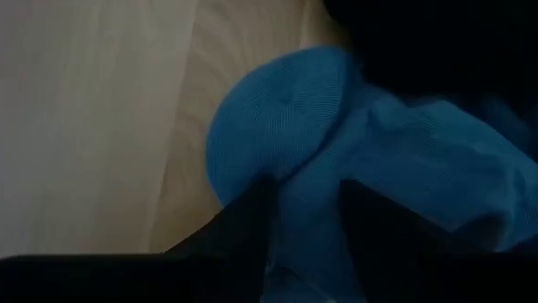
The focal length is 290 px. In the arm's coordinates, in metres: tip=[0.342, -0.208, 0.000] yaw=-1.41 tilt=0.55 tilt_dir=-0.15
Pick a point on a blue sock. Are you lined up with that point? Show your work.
Blue sock: pixel (287, 131)
Spot straight below the gripper: (307, 194)
Offset right in the image ~ -0.012 m
Offset up in the image ~ 0.019 m
Image right, in the arm's axes = (cos(yaw), sin(yaw)) = (cos(-1.41), sin(-1.41)) = (0.160, -0.987)
Image up, in the arm's axes = (-sin(yaw), cos(yaw)) = (0.987, 0.160)
Move = offset right * image right + offset up * image up = -0.012 * (0.160, -0.987) + 0.019 * (0.987, 0.160) = (0.017, 0.015) m
Goal = tip + move = (0.342, -0.208) + (0.017, 0.015) = (0.359, -0.193) m
Distance to move = sqrt(0.017**2 + 0.015**2) = 0.023 m
Lined up (within 0.02 m)? 0.023 >= 0.02, so no
